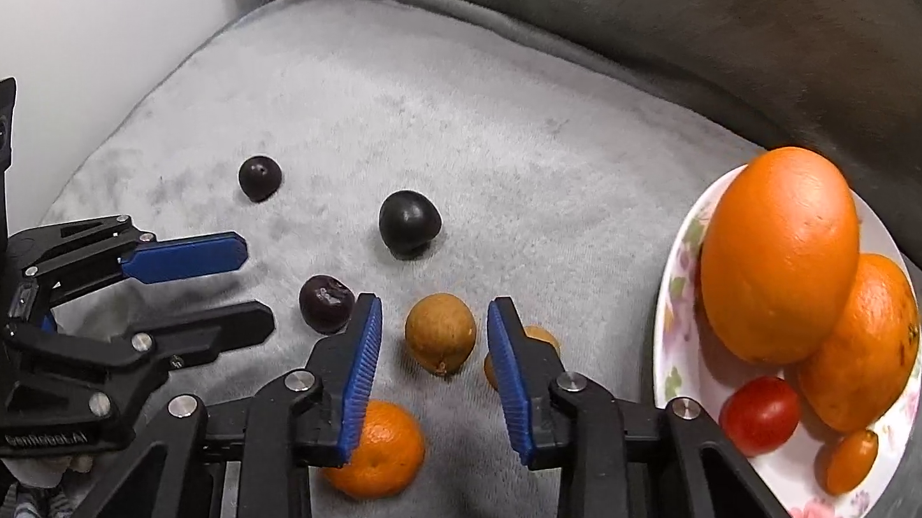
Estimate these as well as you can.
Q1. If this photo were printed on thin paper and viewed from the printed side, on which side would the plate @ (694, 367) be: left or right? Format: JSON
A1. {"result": "right"}

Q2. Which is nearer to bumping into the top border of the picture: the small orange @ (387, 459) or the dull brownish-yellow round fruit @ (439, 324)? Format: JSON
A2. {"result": "the dull brownish-yellow round fruit"}

